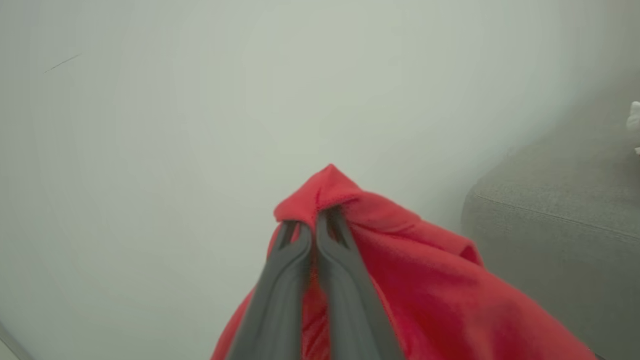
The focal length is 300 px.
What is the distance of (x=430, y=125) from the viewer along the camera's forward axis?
0.860 metres

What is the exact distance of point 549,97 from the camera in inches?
39.77

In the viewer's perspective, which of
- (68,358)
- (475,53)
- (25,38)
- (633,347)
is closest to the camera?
(633,347)

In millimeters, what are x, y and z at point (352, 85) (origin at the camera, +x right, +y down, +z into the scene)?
(82, -239, 760)

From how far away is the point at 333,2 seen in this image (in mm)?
709

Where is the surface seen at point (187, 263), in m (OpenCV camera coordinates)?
(-0.309, 0.195, 0.691)

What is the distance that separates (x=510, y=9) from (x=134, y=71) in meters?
1.034

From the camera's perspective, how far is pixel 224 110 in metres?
0.669

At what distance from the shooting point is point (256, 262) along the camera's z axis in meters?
0.748

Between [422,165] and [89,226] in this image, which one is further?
[422,165]

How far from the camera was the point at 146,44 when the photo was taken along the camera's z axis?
1.963ft

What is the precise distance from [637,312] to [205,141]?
0.785 metres

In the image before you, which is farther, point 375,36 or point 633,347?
point 375,36

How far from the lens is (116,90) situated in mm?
594

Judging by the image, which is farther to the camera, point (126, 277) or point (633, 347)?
point (126, 277)

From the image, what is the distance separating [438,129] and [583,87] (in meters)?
0.686

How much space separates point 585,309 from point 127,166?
866 millimetres

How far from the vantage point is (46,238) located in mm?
588

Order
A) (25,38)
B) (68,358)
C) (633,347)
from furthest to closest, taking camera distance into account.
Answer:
1. (68,358)
2. (25,38)
3. (633,347)

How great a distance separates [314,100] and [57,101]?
52.9 centimetres

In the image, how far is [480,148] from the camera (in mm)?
940

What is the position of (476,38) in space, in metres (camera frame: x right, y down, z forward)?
(0.455, -0.411, 0.860)

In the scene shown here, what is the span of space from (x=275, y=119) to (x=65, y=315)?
630mm
